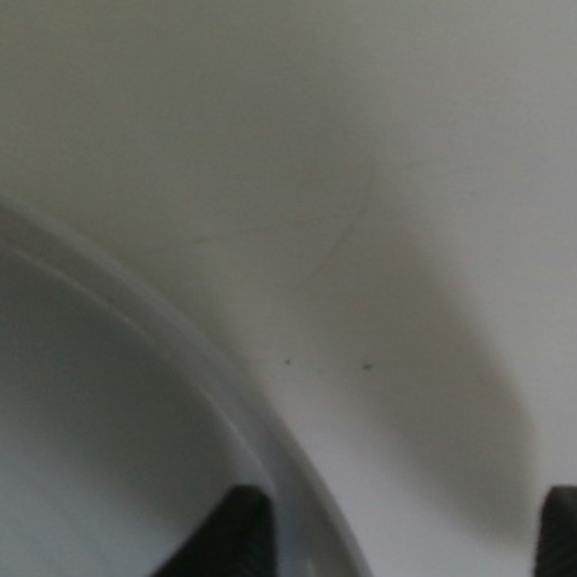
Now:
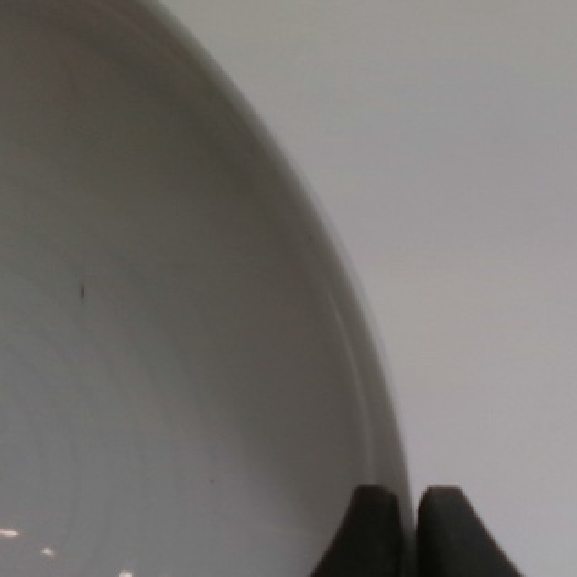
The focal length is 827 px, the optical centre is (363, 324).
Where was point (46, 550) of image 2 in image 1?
out of view
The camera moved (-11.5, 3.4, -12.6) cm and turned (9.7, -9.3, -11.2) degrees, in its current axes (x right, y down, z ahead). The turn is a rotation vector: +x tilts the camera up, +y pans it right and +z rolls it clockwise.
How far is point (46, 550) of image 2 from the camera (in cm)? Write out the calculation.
In image 1: out of view, so can't triangulate
Estimated depth ≈ 16.6 cm
